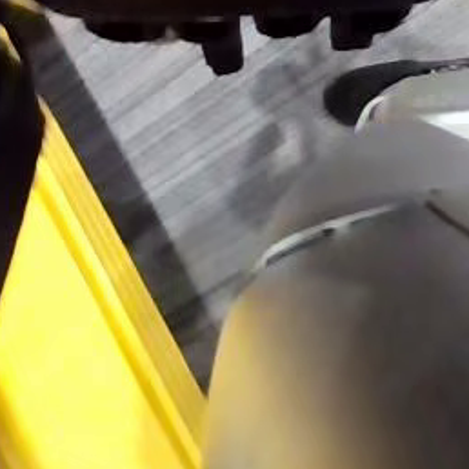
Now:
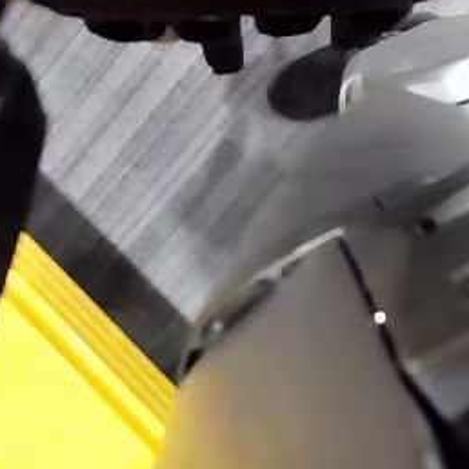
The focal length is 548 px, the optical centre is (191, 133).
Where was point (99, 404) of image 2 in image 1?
[99, 323]
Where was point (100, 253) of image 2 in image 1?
[129, 197]
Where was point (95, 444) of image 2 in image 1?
[86, 357]
